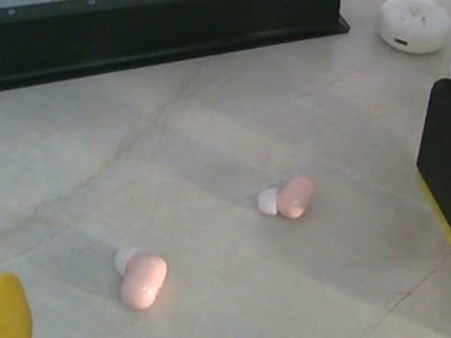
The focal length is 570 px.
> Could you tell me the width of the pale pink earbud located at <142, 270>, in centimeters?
1.8 centimeters.
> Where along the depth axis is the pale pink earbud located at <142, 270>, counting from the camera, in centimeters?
22.1 centimeters.
